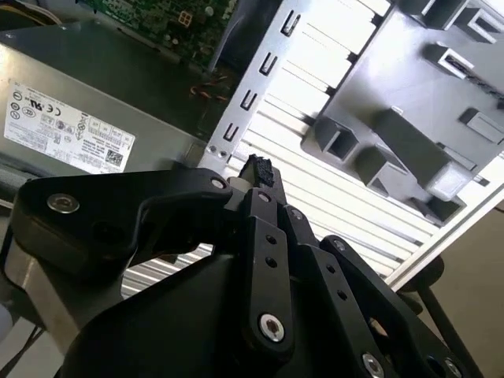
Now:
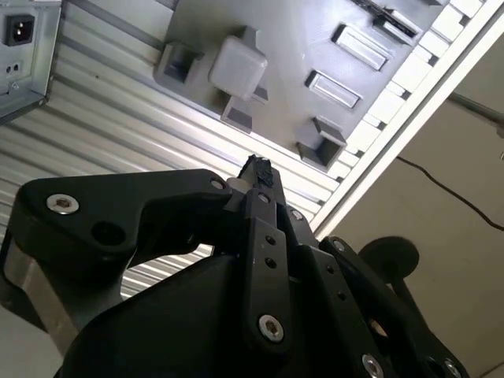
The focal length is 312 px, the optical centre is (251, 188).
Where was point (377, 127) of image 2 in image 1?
[481, 183]
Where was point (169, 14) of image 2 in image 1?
[325, 98]
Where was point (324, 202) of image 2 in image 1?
[421, 243]
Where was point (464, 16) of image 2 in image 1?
out of view
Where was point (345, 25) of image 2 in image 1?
[475, 109]
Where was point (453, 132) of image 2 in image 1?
hidden
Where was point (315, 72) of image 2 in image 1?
[441, 144]
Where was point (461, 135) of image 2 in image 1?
hidden
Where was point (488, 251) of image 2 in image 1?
out of view
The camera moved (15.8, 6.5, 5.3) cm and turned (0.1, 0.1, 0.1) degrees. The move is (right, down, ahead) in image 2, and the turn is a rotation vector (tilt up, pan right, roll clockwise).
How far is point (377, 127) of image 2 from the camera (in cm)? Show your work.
Match in image 1: (481, 183)
Lens distortion: small
With the camera's turn undone = (481, 183) rotated by (-0.1, -0.1, -0.1) degrees = (480, 183)
Parallax in x = 480 - 377 = 103 px
Pixels from centre = 480 - 251 = 229 px
Depth = (focal length · move right - pixels from centre · move ahead) / parallax = (312 · 15.8 - 229 · 5.3) / 103 = (4929.6 - 1213.7) / 103 = 3715.9 / 103 = 36.1 cm
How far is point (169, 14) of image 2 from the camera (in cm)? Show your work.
Match in image 1: (325, 98)
Lens distortion: small
With the camera's turn undone = (325, 98) rotated by (-0.1, -0.1, -0.1) degrees = (324, 98)
Parallax in x = 324 - 169 = 155 px
Pixels from centre = 324 - 251 = 73 px
Depth = (focal length · move right - pixels from centre · move ahead) / parallax = (312 · 15.8 - 73 · 5.3) / 155 = (4929.6 - 386.9) / 155 = 4542.7 / 155 = 29.3 cm
